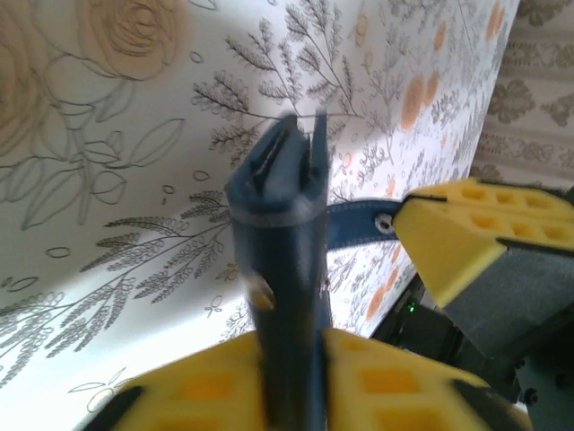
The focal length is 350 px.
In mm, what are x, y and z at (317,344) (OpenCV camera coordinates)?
(6, 27, 75)

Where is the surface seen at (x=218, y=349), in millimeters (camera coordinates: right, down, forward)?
(-16, 30, 77)

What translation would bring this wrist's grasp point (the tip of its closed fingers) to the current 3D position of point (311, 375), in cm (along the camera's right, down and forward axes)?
(0.3, -0.1, -2.1)

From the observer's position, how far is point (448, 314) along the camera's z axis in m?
0.134

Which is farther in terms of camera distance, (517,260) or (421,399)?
(517,260)

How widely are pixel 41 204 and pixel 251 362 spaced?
0.202 ft

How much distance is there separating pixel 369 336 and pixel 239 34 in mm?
360

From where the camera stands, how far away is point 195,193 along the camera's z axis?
0.393 ft

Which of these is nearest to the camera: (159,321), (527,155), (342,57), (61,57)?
(61,57)

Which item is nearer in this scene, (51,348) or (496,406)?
(496,406)

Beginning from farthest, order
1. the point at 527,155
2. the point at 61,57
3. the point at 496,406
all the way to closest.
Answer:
1. the point at 527,155
2. the point at 61,57
3. the point at 496,406

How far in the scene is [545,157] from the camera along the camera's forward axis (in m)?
0.555

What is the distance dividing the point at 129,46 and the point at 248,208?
0.190ft

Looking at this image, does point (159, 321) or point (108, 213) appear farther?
point (159, 321)

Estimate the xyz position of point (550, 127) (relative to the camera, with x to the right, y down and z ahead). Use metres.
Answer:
(0.404, -0.137, 0.536)

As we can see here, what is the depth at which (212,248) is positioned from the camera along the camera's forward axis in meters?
0.135

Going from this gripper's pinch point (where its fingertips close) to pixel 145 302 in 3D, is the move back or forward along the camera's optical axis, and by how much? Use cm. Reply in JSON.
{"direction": "forward", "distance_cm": 2.4}

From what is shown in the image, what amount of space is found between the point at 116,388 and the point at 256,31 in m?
0.131

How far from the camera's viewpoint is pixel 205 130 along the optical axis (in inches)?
4.50

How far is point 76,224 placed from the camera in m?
0.090

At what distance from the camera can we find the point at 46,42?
7.3 cm

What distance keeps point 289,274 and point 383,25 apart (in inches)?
6.82

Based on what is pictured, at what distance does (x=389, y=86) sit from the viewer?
218 mm

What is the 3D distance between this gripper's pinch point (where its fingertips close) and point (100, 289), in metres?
0.060

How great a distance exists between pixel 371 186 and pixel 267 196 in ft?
0.645

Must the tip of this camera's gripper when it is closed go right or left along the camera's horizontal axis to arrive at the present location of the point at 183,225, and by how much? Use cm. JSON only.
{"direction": "left", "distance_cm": 3.8}

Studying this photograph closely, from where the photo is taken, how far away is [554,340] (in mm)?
134
